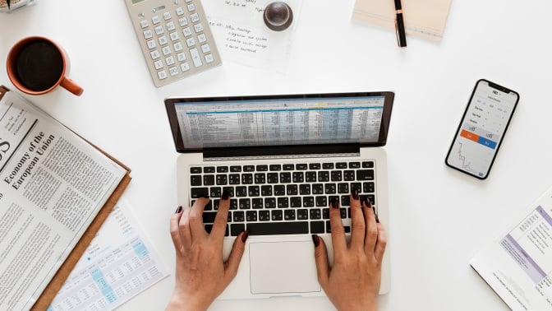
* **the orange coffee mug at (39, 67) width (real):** 83 millimeters
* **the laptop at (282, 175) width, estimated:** 305 millimeters
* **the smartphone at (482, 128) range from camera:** 1075 millimeters
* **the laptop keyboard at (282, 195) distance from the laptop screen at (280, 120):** 115 millimeters
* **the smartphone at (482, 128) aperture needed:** 66 millimeters
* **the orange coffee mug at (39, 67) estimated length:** 121 millimeters
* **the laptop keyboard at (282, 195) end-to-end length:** 268 millimeters
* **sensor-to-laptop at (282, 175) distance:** 1057 millimeters
